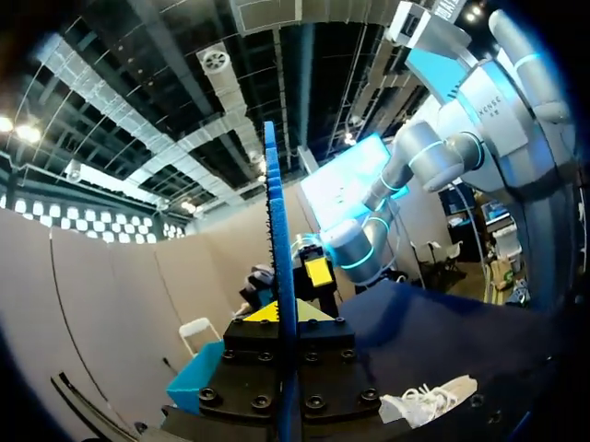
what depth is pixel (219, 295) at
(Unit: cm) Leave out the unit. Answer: 248.7
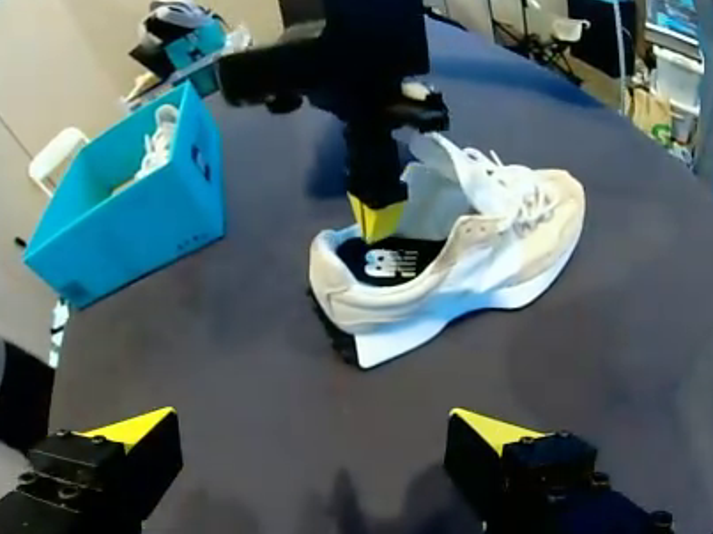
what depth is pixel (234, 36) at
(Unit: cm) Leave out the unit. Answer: 170.4
